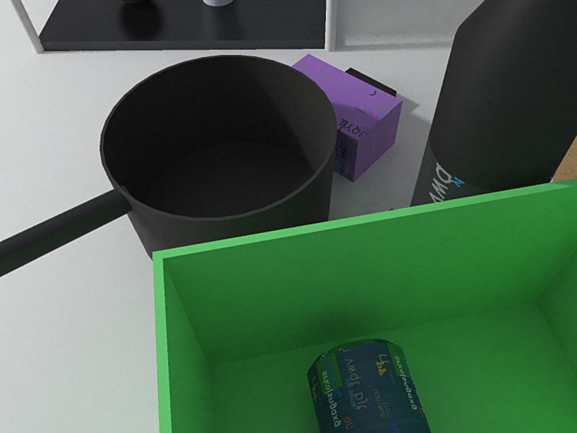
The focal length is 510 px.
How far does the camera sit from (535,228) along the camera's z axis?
1.129ft

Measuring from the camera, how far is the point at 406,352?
424mm

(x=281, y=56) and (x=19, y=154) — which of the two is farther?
(x=281, y=56)

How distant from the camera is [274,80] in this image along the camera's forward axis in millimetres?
499

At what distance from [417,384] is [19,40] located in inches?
27.04

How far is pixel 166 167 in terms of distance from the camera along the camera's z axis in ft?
1.81

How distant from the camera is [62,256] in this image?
1.625 feet

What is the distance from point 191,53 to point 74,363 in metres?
0.43

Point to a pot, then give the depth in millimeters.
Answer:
(205,159), 563 millimeters

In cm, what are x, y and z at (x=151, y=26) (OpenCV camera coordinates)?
(-18.9, -26.2, 70.2)

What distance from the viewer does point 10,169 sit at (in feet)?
1.86

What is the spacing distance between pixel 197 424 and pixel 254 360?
117mm

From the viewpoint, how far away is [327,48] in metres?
0.68

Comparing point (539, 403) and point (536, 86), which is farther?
point (539, 403)

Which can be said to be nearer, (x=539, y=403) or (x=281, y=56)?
(x=539, y=403)

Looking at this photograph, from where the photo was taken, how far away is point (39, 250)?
0.36 metres

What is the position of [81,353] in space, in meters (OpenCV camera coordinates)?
(-0.177, 0.117, 0.435)

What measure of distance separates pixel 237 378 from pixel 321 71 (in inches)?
13.09
